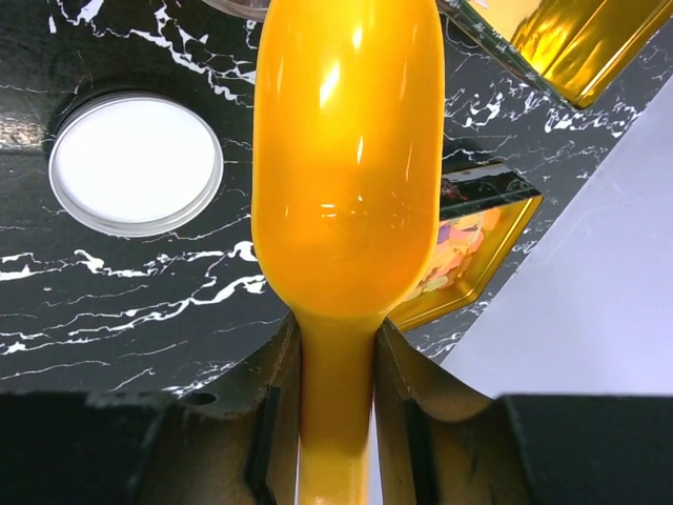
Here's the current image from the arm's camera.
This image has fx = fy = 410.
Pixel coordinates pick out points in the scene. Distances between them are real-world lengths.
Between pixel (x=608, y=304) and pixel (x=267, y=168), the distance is 63.4 cm.
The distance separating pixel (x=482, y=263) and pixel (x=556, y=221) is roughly 22.7 cm.
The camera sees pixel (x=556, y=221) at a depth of 63.8 cm.
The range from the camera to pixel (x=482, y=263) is 49.6 cm.
